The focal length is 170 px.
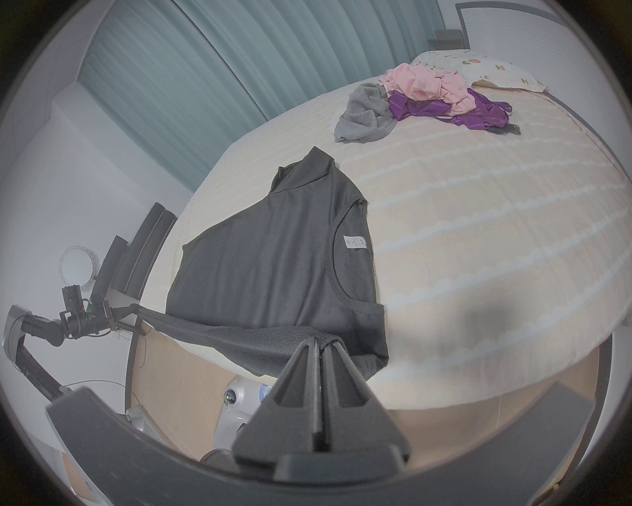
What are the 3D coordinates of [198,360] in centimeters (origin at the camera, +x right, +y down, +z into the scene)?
(-76.3, 69.6, 85.9)

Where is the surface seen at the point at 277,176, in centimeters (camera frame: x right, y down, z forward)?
(-10.1, -20.1, 41.9)

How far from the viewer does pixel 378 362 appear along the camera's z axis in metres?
0.156

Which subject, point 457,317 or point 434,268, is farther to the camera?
point 434,268

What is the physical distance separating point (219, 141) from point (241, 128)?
12.84 inches

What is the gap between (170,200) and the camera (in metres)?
1.916

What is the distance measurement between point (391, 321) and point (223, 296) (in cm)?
30.4

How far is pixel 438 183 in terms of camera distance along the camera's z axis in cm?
22.8

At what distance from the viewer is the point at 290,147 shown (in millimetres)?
546

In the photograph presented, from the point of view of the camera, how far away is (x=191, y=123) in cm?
127.4

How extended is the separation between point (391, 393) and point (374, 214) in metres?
0.240

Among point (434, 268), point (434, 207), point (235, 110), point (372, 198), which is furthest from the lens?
point (235, 110)

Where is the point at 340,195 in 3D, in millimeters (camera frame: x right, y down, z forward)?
(44, -105, 298)

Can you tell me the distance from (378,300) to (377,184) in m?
0.202

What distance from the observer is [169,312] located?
0.373m

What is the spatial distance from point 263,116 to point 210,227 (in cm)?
141.5

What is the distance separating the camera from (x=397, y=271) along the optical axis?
201mm

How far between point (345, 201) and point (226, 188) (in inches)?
22.80

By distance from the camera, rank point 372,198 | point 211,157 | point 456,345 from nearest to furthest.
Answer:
point 456,345, point 372,198, point 211,157

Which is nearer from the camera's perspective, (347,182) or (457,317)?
(457,317)

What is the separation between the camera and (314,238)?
11.17 inches

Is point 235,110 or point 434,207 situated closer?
point 434,207

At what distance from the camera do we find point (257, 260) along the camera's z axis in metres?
0.318
